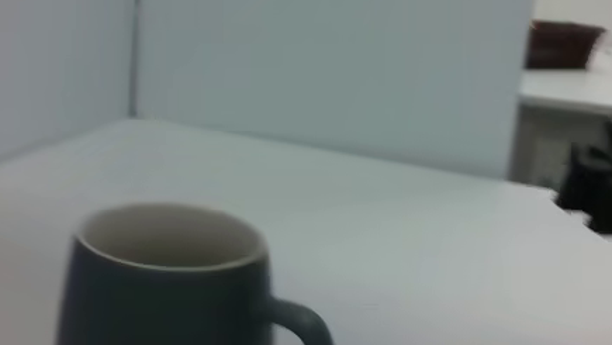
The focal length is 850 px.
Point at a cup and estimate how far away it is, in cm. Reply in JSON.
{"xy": [172, 311], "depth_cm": 31.8}
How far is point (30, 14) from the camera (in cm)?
74.8
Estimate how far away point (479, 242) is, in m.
0.637
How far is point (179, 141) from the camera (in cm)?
87.0
